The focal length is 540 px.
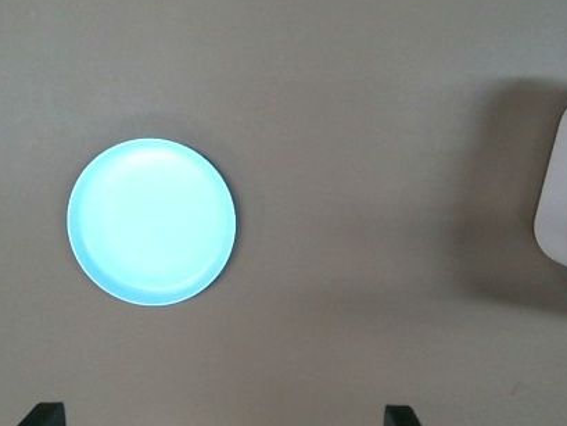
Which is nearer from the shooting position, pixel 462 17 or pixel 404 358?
pixel 462 17

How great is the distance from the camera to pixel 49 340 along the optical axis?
61.2cm

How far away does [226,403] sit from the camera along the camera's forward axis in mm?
631

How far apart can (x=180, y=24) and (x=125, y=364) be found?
15.41 inches

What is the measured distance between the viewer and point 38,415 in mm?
137

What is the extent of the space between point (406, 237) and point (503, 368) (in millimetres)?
200

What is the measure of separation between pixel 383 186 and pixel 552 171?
0.590 ft

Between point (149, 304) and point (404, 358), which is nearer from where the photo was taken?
point (149, 304)

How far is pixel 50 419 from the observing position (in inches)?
5.34

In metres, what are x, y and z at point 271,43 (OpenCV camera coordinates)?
(-0.014, -0.184, 0.590)

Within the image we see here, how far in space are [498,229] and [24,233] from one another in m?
0.54

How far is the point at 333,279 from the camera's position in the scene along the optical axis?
0.62m

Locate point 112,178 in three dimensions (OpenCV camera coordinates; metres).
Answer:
(-0.190, -0.038, 0.590)

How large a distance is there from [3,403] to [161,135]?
1.224 feet

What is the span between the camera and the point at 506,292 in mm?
634

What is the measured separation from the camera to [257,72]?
592 millimetres

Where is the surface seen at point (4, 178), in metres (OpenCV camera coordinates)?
(-0.314, -0.039, 0.590)

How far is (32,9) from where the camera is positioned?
0.57 meters

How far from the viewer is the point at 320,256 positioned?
0.62 meters

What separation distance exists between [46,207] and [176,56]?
0.22 m
